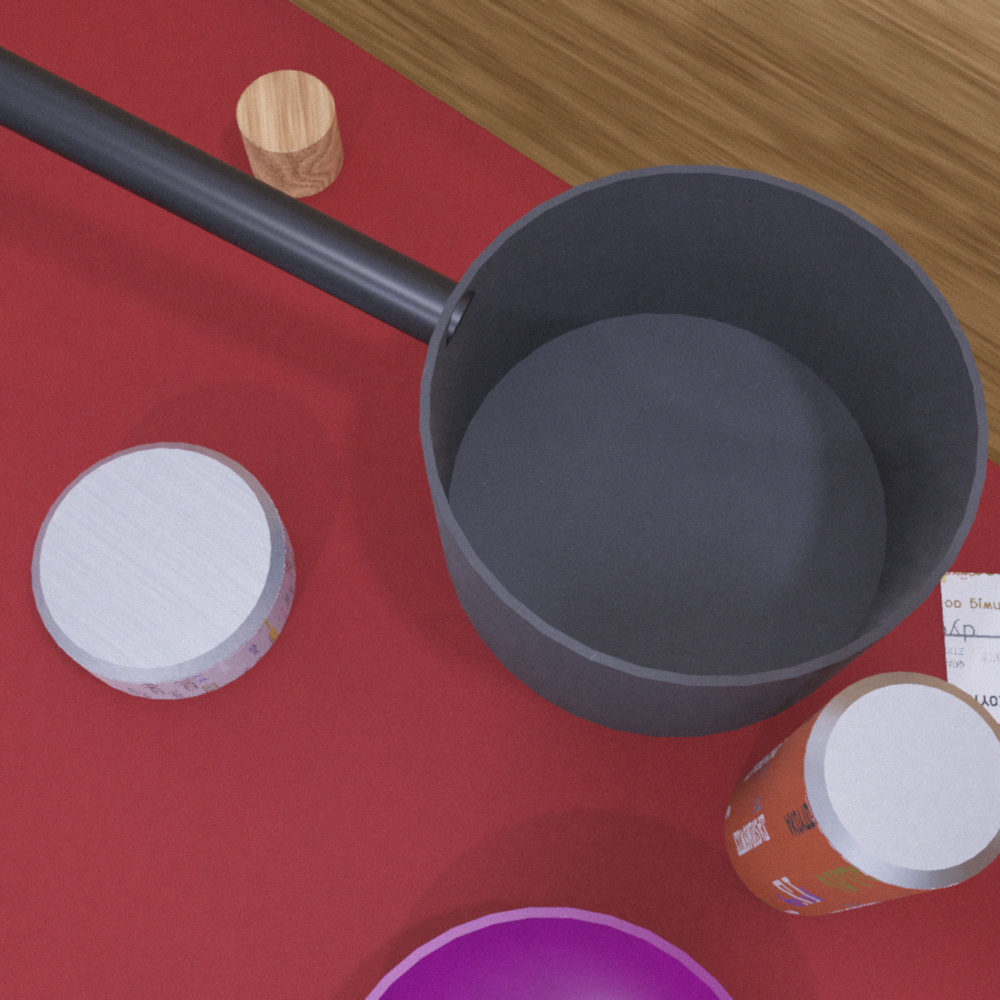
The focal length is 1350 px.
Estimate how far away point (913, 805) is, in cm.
32.6
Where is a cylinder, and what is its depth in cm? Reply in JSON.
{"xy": [291, 132], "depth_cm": 51.1}
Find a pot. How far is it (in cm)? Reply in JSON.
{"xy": [638, 415], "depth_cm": 50.2}
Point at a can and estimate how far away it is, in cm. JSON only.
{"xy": [871, 799], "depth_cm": 32.7}
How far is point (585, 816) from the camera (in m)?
0.46
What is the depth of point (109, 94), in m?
0.56
